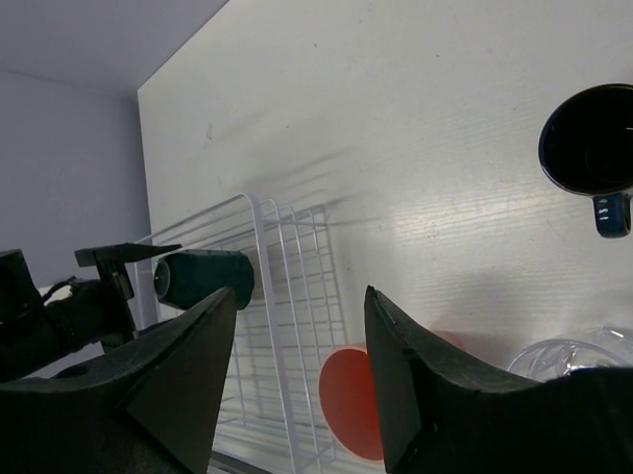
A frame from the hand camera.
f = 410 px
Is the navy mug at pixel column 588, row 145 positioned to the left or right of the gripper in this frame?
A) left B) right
B)
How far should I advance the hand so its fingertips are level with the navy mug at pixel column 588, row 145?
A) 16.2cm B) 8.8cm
A)
